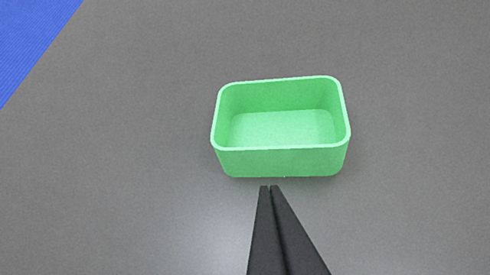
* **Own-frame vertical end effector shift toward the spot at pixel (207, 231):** Down.
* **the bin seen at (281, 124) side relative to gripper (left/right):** Right.
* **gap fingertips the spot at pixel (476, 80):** 344 millimetres.
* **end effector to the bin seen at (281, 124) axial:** 194 millimetres.
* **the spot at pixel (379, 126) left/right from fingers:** 144 millimetres right.
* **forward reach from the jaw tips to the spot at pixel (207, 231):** 105 millimetres.
